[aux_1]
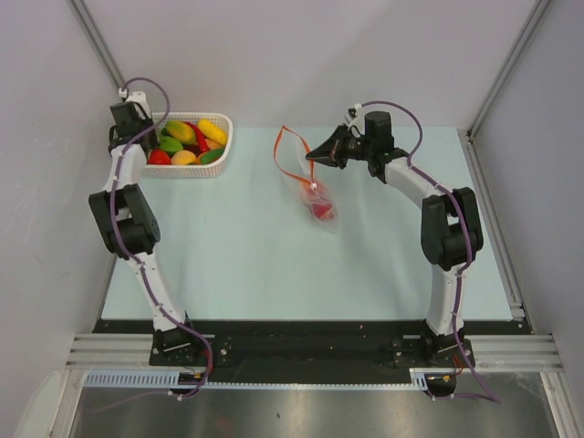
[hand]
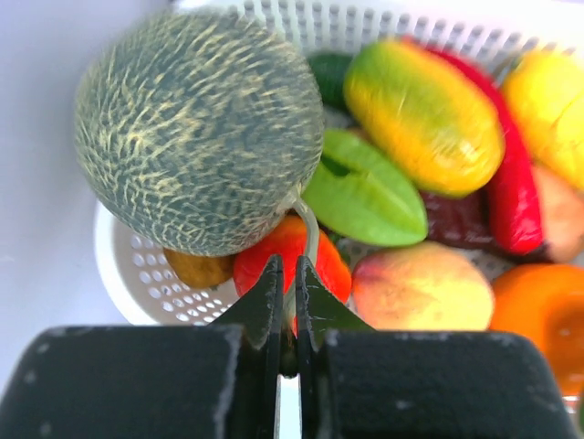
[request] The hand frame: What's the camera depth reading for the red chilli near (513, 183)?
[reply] Maybe 22.1 centimetres.
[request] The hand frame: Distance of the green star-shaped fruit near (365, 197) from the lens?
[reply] About 20.7 centimetres from the camera.
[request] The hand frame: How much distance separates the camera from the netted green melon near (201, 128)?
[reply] Roughly 13.2 centimetres.
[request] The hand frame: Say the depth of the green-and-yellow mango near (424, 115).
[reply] 19.2 centimetres from the camera.
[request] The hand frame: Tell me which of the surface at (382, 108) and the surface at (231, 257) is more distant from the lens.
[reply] That would be the surface at (231, 257).
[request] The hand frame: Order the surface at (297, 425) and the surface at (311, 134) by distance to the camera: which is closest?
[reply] Closer: the surface at (311, 134)
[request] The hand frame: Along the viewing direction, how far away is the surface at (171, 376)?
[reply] Close to 3.2 centimetres.
